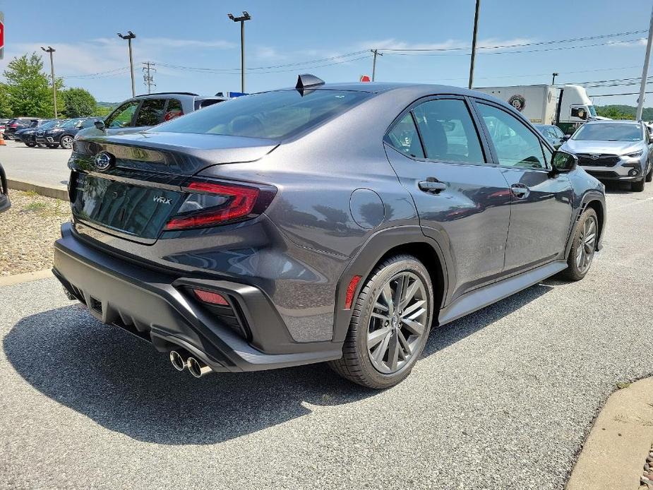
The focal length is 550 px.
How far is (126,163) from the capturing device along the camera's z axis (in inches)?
104

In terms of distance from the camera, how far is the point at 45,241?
581 centimetres

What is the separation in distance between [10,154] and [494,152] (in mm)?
21295

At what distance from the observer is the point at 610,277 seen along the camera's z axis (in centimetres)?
532

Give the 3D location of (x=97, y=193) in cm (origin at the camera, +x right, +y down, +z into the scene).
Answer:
(-119, -26, 284)

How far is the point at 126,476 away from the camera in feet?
7.22

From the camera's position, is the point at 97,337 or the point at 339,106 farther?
the point at 97,337

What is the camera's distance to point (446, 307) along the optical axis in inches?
128

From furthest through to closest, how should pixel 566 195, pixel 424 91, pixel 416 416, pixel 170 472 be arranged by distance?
pixel 566 195 > pixel 424 91 > pixel 416 416 > pixel 170 472

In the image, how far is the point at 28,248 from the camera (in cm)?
553

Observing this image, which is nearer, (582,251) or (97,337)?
(97,337)

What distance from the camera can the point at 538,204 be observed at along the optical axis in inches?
156

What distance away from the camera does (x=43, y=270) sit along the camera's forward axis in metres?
4.91

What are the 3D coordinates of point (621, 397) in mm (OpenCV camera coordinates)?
(1573, 811, 2926)

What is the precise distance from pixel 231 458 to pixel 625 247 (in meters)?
6.01

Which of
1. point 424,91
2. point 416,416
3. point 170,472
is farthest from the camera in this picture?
point 424,91

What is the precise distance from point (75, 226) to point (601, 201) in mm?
4549

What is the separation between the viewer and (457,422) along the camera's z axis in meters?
2.67

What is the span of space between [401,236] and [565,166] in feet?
7.14

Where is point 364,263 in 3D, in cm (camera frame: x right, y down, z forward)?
(18, 9, 260)

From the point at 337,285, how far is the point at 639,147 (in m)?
12.7

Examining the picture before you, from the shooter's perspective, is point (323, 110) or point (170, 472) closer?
point (170, 472)

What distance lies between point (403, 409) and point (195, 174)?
1.55m
